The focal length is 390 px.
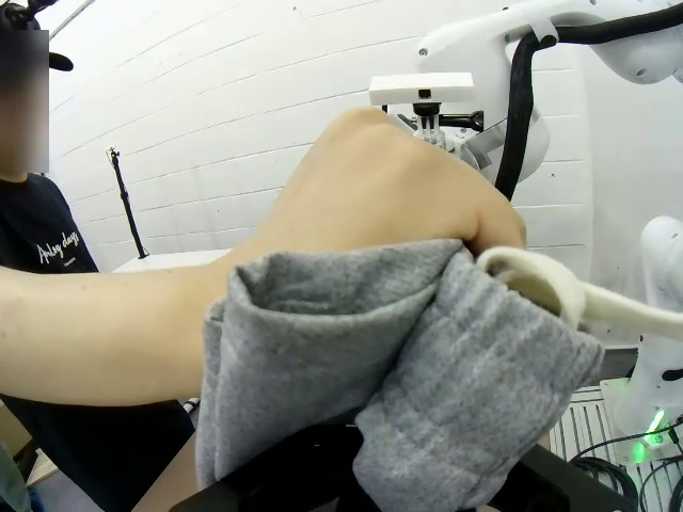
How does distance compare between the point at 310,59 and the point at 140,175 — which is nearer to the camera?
the point at 310,59

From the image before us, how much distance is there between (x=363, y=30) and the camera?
4.744ft

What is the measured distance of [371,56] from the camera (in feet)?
4.88

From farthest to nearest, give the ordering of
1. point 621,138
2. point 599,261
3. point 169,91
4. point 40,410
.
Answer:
point 169,91, point 599,261, point 621,138, point 40,410

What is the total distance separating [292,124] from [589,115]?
1.31 m

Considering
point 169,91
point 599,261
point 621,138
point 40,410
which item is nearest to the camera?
point 40,410

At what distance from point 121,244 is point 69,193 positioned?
24.78 inches

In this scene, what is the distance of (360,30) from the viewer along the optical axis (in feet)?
4.75

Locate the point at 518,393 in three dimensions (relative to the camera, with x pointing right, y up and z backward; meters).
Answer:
(0.035, -0.026, -0.067)

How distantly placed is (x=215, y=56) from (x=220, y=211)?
0.82 meters

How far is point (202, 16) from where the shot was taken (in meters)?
1.57

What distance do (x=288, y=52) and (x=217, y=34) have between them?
0.41 m

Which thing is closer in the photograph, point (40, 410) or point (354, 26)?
point (40, 410)

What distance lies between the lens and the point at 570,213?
1464 mm

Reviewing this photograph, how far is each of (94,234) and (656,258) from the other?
118.31 inches

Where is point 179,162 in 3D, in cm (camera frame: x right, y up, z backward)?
(-88.5, 54.0, -195.0)

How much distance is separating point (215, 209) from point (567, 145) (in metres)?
1.75

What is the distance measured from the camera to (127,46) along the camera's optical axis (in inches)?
67.79

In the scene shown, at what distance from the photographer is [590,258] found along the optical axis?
1500 millimetres

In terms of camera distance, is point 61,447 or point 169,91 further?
point 169,91

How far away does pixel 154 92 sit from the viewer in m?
1.81

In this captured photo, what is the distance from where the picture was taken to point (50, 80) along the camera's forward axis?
1.95 metres

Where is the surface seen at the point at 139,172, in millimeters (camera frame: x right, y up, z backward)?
(-1211, 532, -2060)
